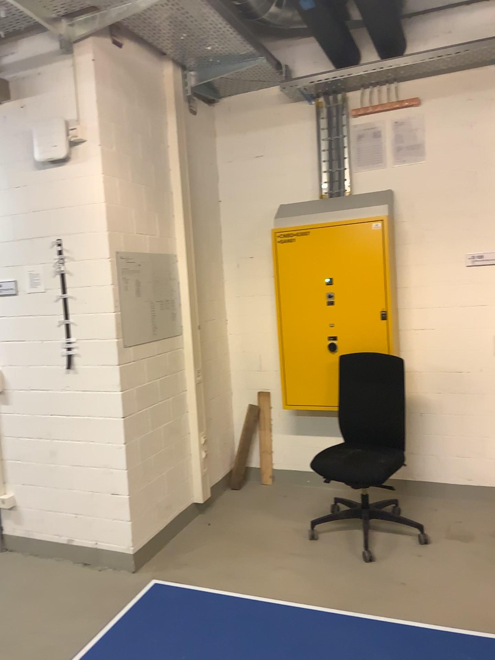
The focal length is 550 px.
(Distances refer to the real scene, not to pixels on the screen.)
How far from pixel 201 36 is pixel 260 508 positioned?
306 cm

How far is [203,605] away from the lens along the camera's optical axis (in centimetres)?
145

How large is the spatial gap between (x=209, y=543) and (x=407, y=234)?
2430 millimetres

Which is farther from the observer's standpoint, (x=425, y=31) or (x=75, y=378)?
(x=425, y=31)

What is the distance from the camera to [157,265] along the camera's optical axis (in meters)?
3.40

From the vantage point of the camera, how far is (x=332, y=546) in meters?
3.27

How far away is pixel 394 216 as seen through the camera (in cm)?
381

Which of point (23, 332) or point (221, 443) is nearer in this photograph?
point (23, 332)

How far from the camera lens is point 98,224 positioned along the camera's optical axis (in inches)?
117

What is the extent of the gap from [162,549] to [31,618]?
0.84 metres

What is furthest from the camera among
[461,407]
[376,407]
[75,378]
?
[461,407]

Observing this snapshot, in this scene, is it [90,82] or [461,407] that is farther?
[461,407]

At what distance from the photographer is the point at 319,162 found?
13.0 feet

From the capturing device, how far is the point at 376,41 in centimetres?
341

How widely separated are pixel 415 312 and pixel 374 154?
44.8 inches

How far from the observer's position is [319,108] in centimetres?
394

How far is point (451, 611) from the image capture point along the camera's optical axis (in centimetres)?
256

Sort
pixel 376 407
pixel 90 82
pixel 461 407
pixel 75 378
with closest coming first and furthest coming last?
1. pixel 90 82
2. pixel 75 378
3. pixel 376 407
4. pixel 461 407

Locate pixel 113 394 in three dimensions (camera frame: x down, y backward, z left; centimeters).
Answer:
(40, -305, 74)

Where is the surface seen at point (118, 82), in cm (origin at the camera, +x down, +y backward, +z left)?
(-139, -316, 74)

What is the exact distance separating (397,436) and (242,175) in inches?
87.9

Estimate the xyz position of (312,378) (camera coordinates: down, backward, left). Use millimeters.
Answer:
(394, -3840, -459)

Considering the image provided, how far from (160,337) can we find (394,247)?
68.5 inches
